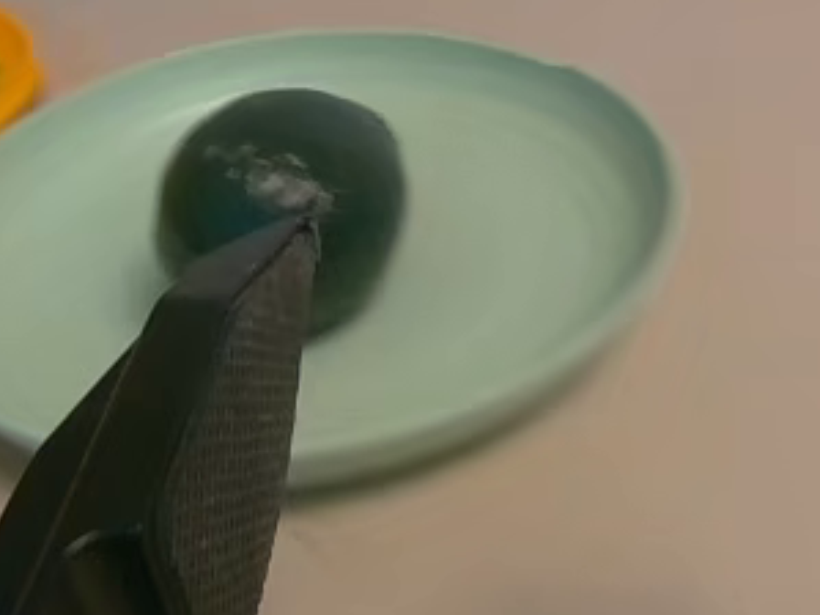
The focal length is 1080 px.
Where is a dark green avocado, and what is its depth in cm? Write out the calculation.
Pixel: (281, 155)
Edges: (179, 147), (391, 245)
Size in pixels = √((391 - 179)² + (245 - 147)²) = 234 px
Actual size ≈ 5.3 cm
Distance from the camera = focal length · actual size / size in pixels = 1080 · 5.3 / 234 = 24.5 cm
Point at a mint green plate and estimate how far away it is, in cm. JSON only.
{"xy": [544, 190], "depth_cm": 30.5}
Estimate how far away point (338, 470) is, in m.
0.220
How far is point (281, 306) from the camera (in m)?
0.114
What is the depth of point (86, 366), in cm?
25.1
